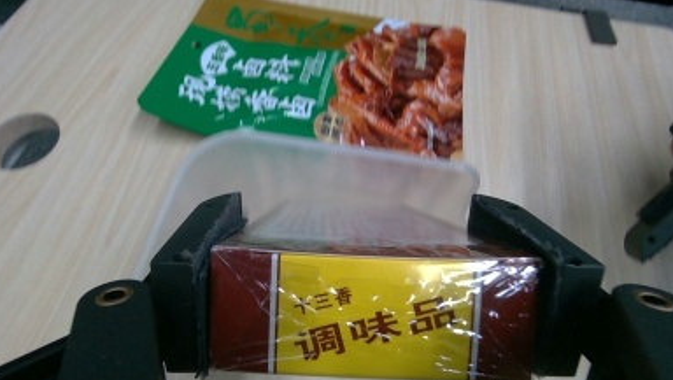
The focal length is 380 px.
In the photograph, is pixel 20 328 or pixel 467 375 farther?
pixel 20 328

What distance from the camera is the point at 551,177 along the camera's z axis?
275 mm

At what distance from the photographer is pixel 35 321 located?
20.3 cm

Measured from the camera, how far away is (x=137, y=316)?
61mm

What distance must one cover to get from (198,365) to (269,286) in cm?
2.0

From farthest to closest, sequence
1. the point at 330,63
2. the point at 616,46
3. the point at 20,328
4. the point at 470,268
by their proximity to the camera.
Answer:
the point at 616,46 → the point at 330,63 → the point at 20,328 → the point at 470,268

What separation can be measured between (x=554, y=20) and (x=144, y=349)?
0.43 metres

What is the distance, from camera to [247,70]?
29.5 centimetres

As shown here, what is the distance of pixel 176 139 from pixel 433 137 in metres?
0.18

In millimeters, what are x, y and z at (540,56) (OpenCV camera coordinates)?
(176, -115, 336)

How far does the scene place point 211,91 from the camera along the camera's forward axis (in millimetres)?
280

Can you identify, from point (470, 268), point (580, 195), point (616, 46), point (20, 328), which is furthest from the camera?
point (616, 46)

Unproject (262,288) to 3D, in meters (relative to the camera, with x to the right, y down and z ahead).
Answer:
(-0.014, 0.019, 0.071)

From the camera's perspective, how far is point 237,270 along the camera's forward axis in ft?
0.23

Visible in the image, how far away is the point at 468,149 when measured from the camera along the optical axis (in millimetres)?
281

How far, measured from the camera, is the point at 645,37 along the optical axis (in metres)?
0.36

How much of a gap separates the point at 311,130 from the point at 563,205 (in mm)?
181

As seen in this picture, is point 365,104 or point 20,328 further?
point 365,104

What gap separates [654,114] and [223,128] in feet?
1.10

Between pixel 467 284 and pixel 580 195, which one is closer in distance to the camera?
pixel 467 284

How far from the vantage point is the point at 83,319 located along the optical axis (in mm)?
60

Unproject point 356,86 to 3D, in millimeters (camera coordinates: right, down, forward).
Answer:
(15, -78, 290)
